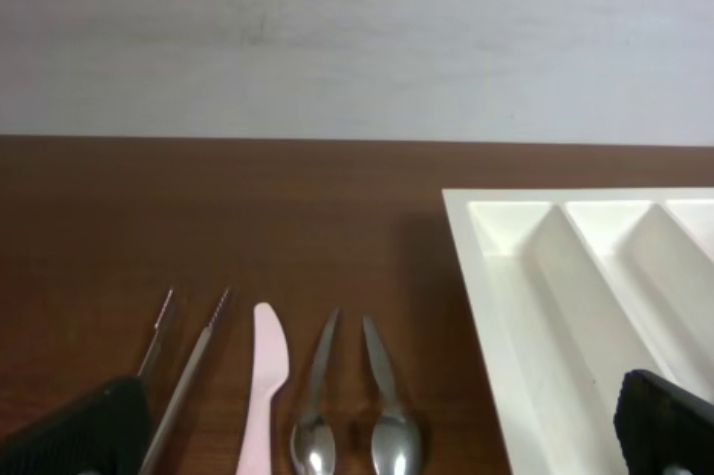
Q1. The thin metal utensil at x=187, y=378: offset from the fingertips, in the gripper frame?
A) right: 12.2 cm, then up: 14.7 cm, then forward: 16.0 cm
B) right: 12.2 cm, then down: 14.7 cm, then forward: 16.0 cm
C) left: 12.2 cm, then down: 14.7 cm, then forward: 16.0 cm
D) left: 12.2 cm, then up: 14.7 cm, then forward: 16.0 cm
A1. C

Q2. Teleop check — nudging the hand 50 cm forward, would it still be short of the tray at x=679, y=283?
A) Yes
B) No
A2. B

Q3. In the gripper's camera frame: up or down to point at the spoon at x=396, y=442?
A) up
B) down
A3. B

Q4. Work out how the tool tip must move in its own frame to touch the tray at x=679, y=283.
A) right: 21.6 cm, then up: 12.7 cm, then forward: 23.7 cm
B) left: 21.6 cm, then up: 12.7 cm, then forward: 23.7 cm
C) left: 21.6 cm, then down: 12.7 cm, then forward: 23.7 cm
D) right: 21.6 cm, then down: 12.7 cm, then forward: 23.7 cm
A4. D

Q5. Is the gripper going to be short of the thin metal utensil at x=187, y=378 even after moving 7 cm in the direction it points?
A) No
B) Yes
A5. B

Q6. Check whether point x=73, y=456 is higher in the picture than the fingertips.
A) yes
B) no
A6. B

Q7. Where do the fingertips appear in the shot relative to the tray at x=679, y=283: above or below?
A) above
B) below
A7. B

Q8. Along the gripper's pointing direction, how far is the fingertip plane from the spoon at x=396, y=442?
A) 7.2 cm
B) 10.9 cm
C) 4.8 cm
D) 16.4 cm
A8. B

